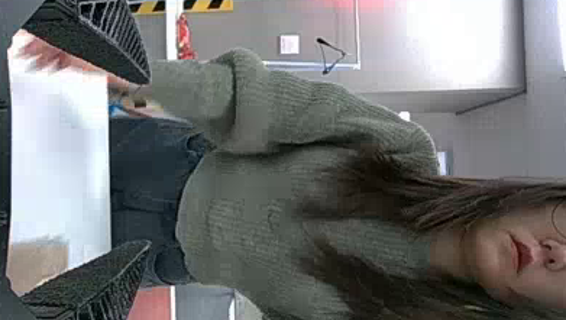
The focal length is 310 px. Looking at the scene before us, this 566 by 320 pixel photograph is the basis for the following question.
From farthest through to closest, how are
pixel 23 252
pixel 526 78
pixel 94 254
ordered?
pixel 526 78 > pixel 94 254 > pixel 23 252

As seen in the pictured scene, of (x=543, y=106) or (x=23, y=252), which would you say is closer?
(x=23, y=252)

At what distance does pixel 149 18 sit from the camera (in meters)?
2.089

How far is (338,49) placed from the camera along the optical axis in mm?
2041

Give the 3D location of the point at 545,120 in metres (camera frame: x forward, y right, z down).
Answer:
(1.927, 1.583, -0.236)

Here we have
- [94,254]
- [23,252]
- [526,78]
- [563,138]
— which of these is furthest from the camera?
[526,78]

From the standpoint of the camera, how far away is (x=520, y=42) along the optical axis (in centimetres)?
206.9

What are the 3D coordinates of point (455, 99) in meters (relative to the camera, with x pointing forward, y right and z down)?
(2.307, 1.251, -0.442)

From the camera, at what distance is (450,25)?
2079 millimetres

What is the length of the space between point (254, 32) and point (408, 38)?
102.3 cm

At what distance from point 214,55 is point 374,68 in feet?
3.480

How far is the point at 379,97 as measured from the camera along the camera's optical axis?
7.290ft

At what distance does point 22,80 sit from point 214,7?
199.8cm

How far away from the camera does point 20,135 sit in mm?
340

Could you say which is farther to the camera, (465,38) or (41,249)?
(465,38)

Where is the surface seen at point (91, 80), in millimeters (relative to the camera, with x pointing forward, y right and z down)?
(474, -296, -123)

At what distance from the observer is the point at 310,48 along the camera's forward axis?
2.090 meters

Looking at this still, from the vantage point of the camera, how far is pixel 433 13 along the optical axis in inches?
82.04

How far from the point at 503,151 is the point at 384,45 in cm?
117.8

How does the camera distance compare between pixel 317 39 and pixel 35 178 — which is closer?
pixel 35 178

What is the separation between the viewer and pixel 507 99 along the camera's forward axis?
224.2 cm

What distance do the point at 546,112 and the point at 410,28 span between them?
96.0 centimetres

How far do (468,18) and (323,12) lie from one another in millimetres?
946
